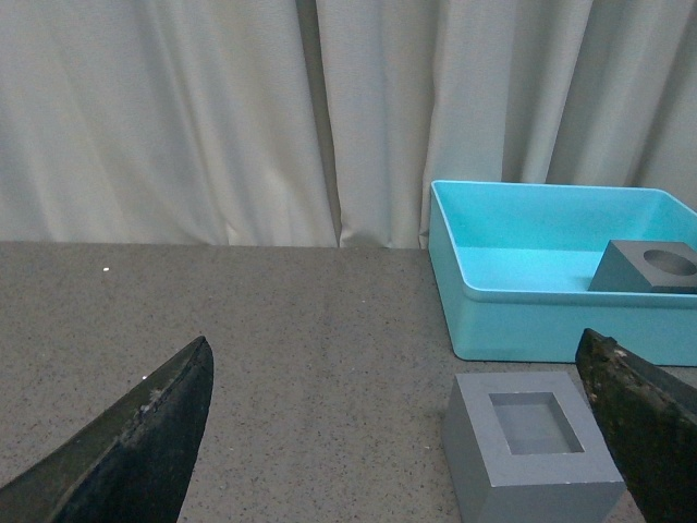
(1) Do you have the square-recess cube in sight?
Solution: Yes
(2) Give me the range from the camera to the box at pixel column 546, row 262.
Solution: Approx. 622 mm
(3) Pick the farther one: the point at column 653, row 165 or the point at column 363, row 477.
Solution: The point at column 653, row 165
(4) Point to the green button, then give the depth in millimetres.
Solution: I can't find the green button in this picture.
